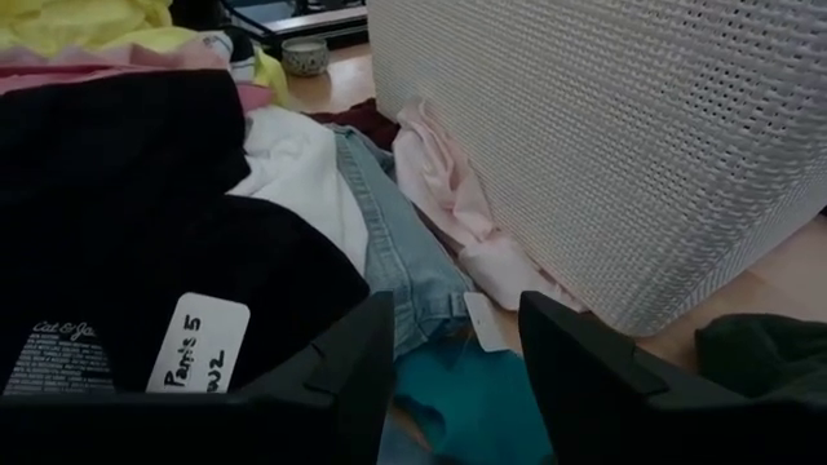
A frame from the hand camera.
The fingertips will meet the dark green garment at (763, 350) after a gripper-frame move of 17.1 cm right, 7.7 cm down and 8.6 cm forward.
For alignment with the white tag at (208, 323), the direction of travel is left.
The hand is nearer to either the teal garment at (463, 388) or the pink garment at (437, 180), and that one is the teal garment.
Looking down the gripper's axis, the fingertips are behind the white tag at (208, 323) by 5.2 cm.
Going by the hand-eye camera, the hand must shift toward the white tag at (208, 323) down.
